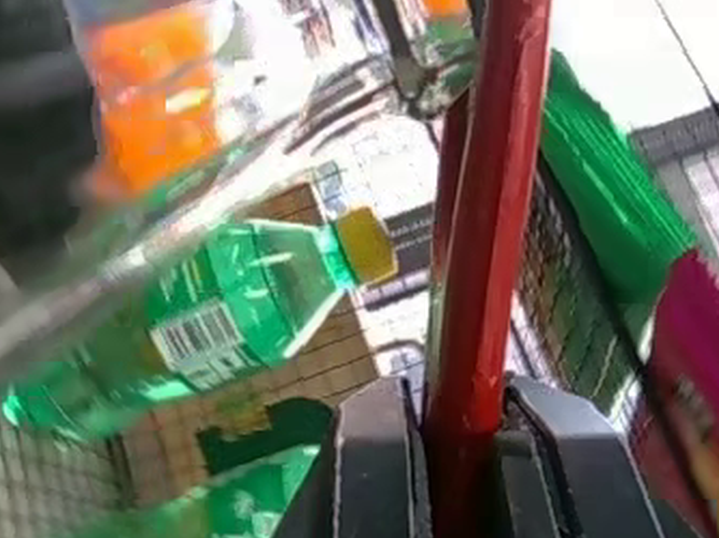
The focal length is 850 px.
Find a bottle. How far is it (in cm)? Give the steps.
Location: (235, 310)
Opposite edges: (67, 438), (362, 208)
Apparent span = sqrt((362 - 67)^2 + (438 - 208)^2) = 374 px
Actual span: about 14.7 cm
Depth = focal length * actual span / apparent span = 850 * 14.7 / 374 = 33.4 cm
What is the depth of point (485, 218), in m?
0.078
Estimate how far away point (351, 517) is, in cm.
7.0
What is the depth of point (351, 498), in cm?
7.2
